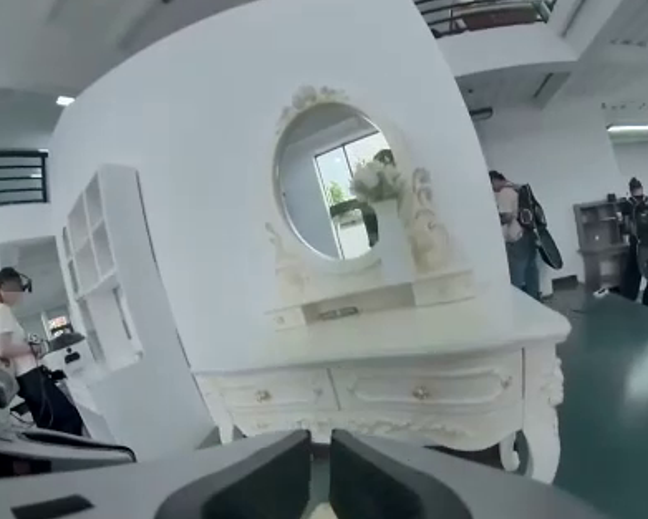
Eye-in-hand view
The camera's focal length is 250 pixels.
(1) Give an estimate of the distance between the surface at (551, 271) and the surface at (121, 334).
Solution: 399.0cm
(2) Give an estimate of the distance between the surface at (166, 183) and the surface at (386, 249).
Solution: 118.2cm
(3) Give an estimate of the distance between the surface at (504, 312) and the surface at (111, 226).
Solution: 169.1cm
(4) From where the camera stands, is the surface at (504, 312) or the surface at (111, 226) closer?
Solution: the surface at (504, 312)
(5) Please compare the surface at (166, 183) and the surface at (121, 334) and say which is nearer to the camera.
Solution: the surface at (166, 183)
(6) The surface at (551, 271) is it farther from camera than the surface at (386, 249)? Yes or no?
Solution: yes
